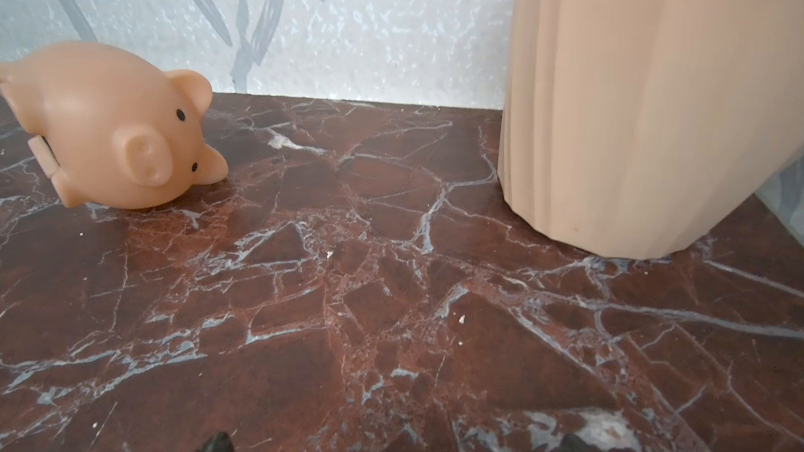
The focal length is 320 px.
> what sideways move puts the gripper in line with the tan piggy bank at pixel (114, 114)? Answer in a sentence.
The arm's lateral step to align the jaws with the tan piggy bank at pixel (114, 114) is 0.178 metres to the left.
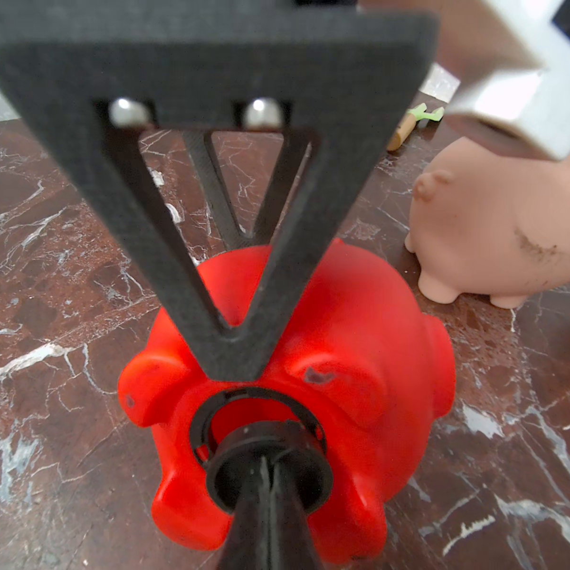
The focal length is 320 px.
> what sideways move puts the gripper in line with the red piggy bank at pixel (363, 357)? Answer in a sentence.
The arm's lateral step to align the jaws with the red piggy bank at pixel (363, 357) is 0.025 metres to the right.
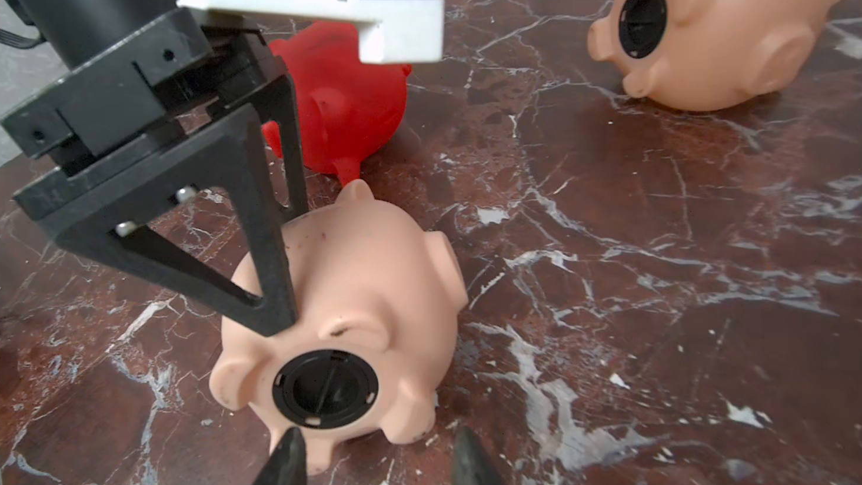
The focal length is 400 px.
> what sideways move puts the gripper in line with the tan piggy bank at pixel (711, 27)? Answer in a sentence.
The arm's lateral step to align the jaws with the tan piggy bank at pixel (711, 27) is 0.195 metres to the right.
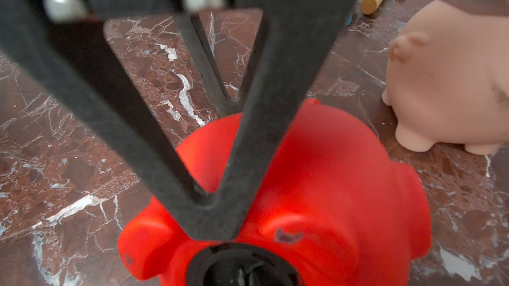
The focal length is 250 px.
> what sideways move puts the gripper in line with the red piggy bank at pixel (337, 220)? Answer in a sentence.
The arm's lateral step to align the jaws with the red piggy bank at pixel (337, 220) is 0.027 metres to the right.
